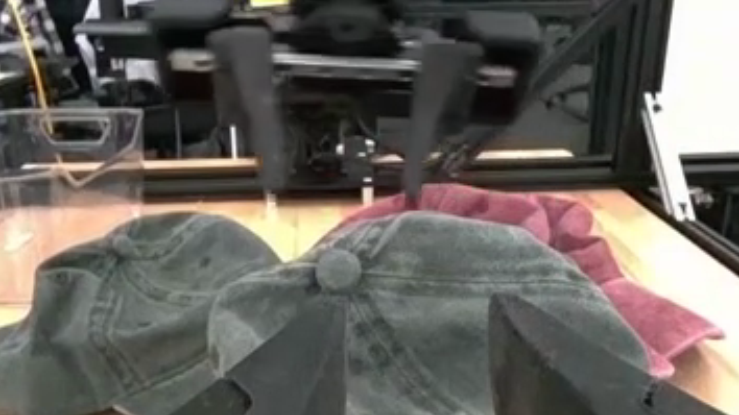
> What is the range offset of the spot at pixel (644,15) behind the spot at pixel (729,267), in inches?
5.3 inches
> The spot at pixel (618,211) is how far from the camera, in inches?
28.1 inches
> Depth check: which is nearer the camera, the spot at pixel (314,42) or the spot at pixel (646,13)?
the spot at pixel (314,42)
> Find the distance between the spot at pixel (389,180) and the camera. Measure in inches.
29.9 inches
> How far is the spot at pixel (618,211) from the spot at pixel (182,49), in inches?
21.0 inches
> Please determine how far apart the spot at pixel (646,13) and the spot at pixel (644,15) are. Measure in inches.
0.1 inches
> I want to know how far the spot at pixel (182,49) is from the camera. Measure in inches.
12.6 inches
